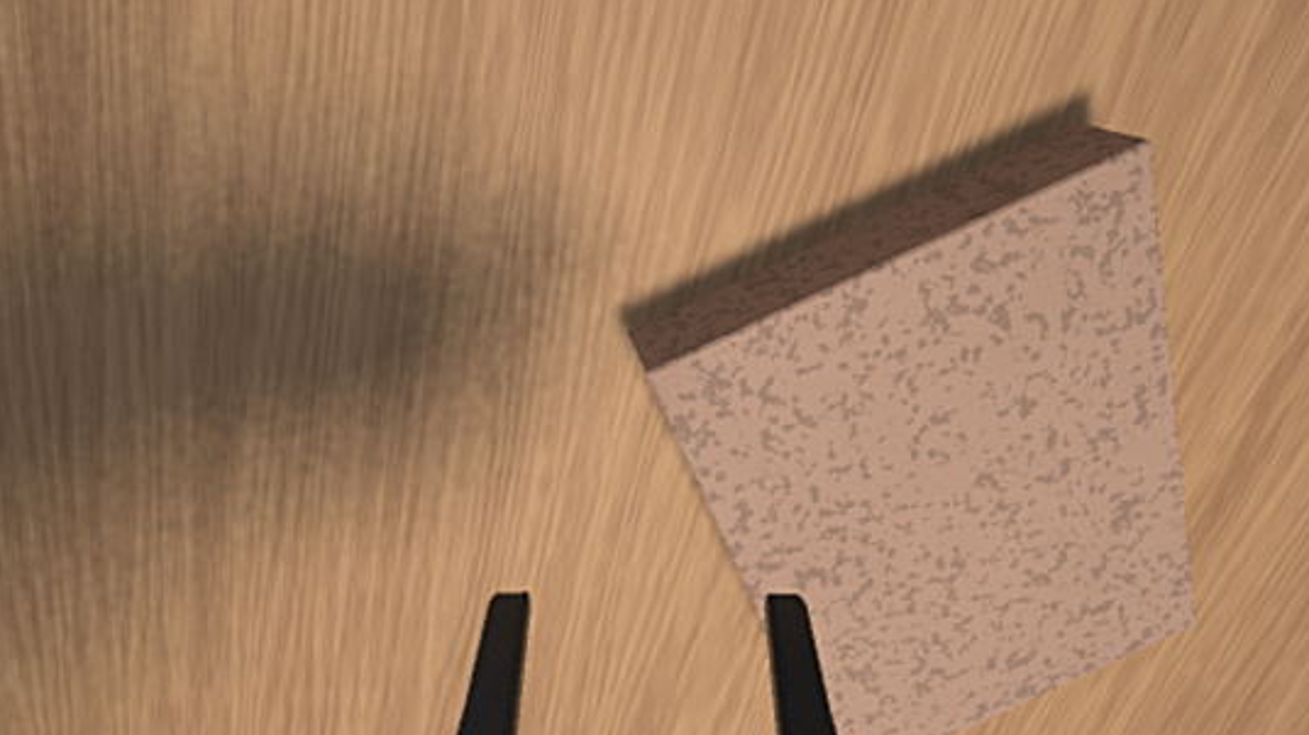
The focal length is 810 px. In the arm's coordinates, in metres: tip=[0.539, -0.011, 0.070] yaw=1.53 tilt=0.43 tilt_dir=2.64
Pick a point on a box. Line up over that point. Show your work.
Box: pixel (951, 440)
Spot straight below the gripper: (571, 336)
Error right in the image ≈ 0.099 m
Error up in the image ≈ -0.027 m
Image right, in the arm's axes = (cos(yaw), sin(yaw)) = (cos(1.53), sin(1.53)) = (0.041, 0.999)
Image up, in the arm's axes = (-sin(yaw), cos(yaw)) = (-0.999, 0.041)
Move = error right * image right + error up * image up = 0.099 * (0.041, 0.999) + (-0.027) * (-0.999, 0.041) = (0.031, 0.098) m
Goal = tip + move = (0.539, -0.011) + (0.031, 0.098) = (0.570, 0.087) m
Length of the move = sqrt(0.031^2 + 0.098^2) = 0.103 m
Lined up to begin with (within 0.02 m)? 0.103 >= 0.02, so no
